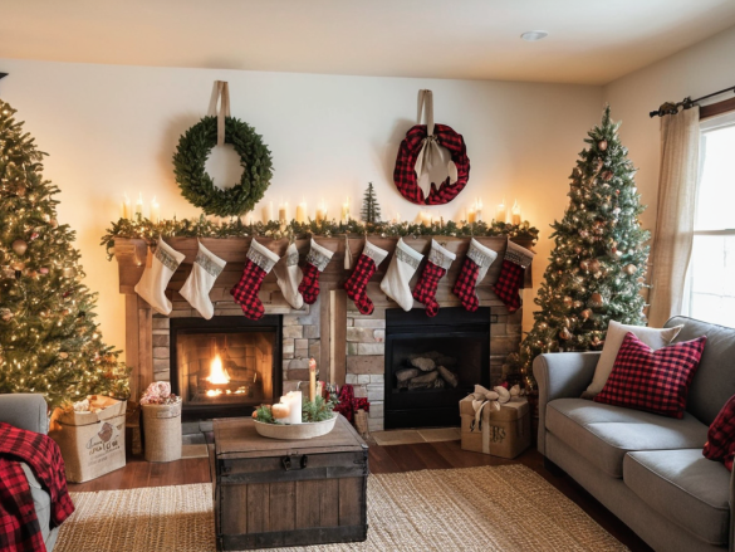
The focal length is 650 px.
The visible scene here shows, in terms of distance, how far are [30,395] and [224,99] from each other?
95.0 inches

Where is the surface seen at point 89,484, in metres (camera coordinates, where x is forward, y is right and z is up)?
(3.44, -1.51, -1.13)

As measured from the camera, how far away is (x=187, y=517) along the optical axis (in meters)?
3.01

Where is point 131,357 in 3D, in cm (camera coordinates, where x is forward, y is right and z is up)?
(412, -153, -53)

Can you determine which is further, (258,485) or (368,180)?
(368,180)

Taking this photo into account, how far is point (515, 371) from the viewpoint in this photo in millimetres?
4575

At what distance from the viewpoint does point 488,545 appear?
281 cm

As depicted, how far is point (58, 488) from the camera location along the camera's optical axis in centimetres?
237

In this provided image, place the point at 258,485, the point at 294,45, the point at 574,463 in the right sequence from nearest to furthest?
the point at 258,485 → the point at 574,463 → the point at 294,45

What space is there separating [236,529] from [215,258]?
5.85 feet

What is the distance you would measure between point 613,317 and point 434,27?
2.00 meters

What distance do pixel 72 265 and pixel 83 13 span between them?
134 centimetres

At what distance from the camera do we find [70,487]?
11.2ft

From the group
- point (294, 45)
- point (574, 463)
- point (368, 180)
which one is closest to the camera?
point (574, 463)

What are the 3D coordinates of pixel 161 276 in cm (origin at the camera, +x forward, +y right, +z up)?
(392, -127, 0)

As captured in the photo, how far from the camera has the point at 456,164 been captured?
471cm

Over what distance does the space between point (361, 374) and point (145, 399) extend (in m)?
1.44

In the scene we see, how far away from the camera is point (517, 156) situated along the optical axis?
4.91 meters

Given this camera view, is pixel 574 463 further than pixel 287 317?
No

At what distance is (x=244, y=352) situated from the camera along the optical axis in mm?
4491

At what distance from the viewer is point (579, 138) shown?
16.5 ft

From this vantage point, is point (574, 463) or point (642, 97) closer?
point (574, 463)

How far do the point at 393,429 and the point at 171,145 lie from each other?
98.3 inches
